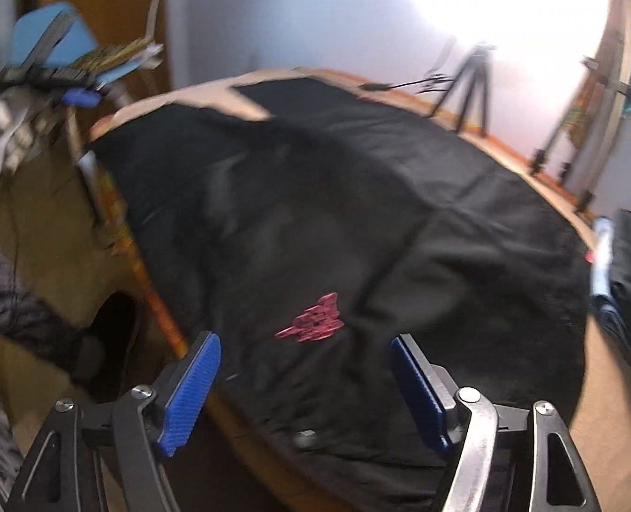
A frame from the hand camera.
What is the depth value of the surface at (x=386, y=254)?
19.7 centimetres.
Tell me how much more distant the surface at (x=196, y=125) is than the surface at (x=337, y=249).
13.6 centimetres.
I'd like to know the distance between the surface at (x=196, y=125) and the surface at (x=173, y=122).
4.4 centimetres.
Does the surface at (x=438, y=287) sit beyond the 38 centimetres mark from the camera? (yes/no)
No.
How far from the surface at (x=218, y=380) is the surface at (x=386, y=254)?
13.5 centimetres.
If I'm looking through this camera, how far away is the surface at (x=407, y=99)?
52.4 centimetres.
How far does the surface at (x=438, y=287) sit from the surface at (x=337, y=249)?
7.4 centimetres.
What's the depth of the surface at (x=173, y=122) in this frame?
34.5 centimetres.
